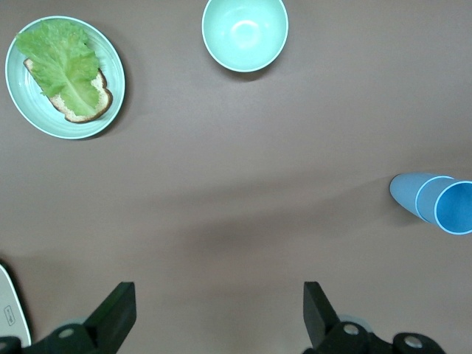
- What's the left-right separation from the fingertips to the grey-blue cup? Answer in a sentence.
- That's 29.4 cm right.
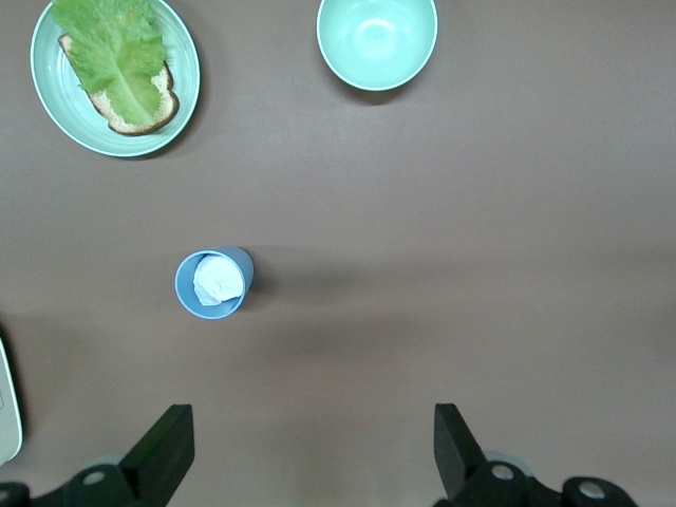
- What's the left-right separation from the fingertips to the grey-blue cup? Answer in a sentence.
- That's 17.2 cm left.
